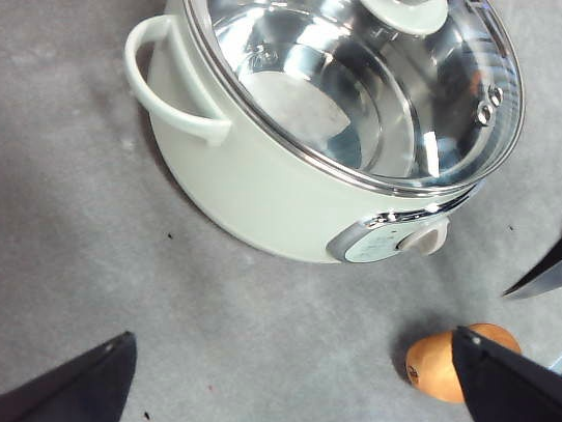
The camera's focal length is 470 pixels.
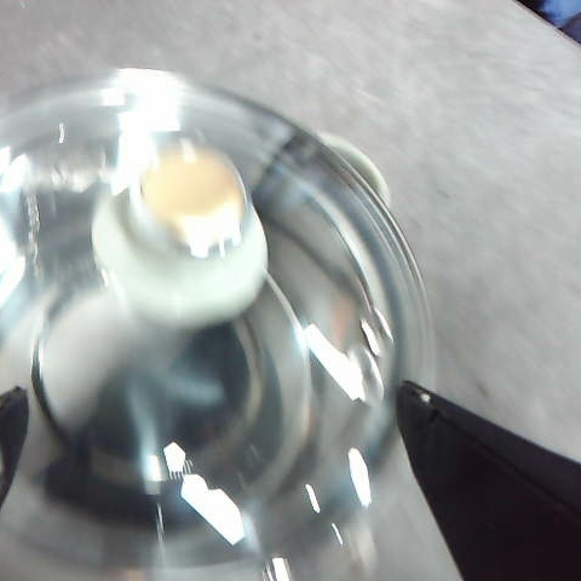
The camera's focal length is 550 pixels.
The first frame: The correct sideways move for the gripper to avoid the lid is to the left.
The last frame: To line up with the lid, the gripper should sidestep left.
